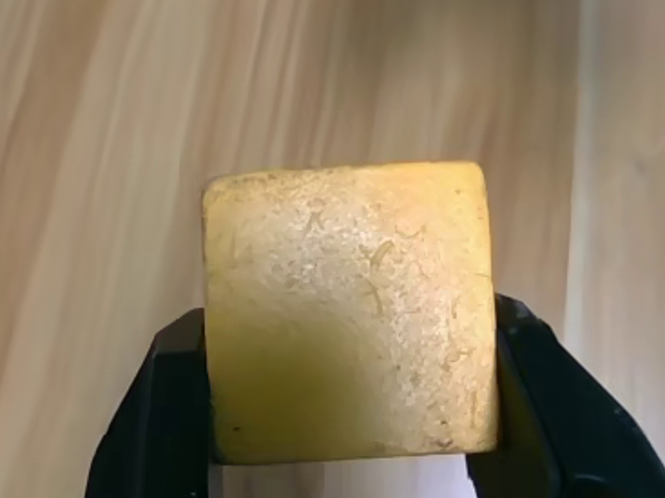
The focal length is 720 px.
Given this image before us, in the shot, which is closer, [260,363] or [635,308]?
[260,363]

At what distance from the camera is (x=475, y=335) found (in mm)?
102

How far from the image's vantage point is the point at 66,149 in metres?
0.31

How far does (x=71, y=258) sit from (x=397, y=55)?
16.5 cm

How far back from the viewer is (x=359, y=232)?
104 millimetres

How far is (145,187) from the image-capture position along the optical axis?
0.999ft

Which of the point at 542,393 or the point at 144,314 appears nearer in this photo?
the point at 542,393

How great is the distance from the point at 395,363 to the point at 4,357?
23.2 centimetres

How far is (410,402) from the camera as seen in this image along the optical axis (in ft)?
0.33

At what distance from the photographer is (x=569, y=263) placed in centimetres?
28.6

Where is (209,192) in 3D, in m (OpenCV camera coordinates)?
(-0.018, -0.008, 0.104)

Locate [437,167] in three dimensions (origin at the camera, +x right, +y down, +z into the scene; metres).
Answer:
(0.015, -0.012, 0.107)

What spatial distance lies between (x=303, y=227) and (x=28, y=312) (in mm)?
223

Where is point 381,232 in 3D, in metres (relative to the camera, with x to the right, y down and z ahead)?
(0.007, -0.002, 0.104)

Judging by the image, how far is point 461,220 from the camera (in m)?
0.10

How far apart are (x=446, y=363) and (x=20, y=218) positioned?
253 millimetres

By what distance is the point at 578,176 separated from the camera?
0.30 metres

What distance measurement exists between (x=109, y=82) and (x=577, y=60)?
0.20 metres

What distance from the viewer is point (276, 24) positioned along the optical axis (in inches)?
12.94

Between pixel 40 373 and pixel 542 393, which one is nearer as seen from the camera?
pixel 542 393

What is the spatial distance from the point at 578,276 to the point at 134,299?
174 mm
